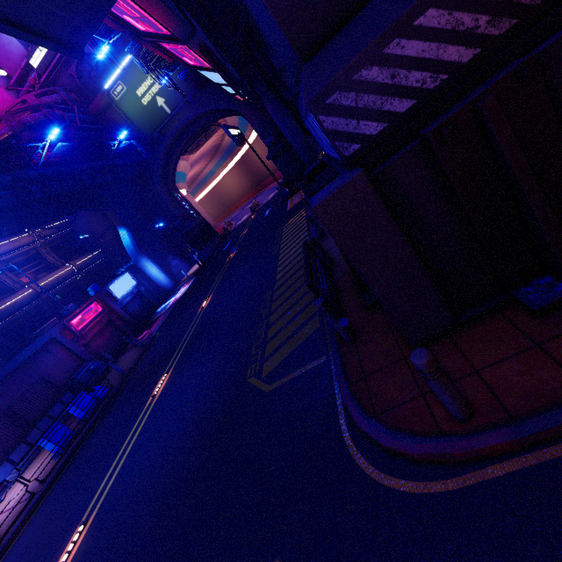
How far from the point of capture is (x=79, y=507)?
26.2 feet

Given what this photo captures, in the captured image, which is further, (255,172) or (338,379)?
(255,172)

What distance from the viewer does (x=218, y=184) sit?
6775 cm

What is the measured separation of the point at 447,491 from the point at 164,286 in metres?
30.6

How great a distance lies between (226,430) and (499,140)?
6716 millimetres

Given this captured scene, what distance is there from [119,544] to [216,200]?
7189 centimetres

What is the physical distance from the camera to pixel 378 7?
312 cm

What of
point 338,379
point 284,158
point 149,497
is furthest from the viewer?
point 284,158

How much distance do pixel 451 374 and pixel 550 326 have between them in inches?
47.9

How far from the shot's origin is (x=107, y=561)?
5570 millimetres

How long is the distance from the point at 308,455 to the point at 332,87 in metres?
5.09

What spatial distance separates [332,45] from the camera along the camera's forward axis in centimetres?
333

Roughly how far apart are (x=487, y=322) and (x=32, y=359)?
2406 centimetres

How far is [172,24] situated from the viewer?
8766 millimetres

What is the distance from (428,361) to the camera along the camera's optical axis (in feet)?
9.11

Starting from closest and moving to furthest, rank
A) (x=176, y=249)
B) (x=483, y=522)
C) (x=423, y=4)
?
(x=483, y=522), (x=423, y=4), (x=176, y=249)

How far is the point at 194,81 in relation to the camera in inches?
980

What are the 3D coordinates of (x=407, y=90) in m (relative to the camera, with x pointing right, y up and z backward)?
(1.47, 2.20, -3.26)

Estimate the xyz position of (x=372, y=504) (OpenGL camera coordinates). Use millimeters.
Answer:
(1081, -2633, -3311)

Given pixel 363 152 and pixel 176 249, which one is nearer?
pixel 363 152

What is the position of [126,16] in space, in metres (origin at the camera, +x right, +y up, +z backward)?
(-4.62, 7.90, -8.38)

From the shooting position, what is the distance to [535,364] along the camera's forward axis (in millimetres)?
3107
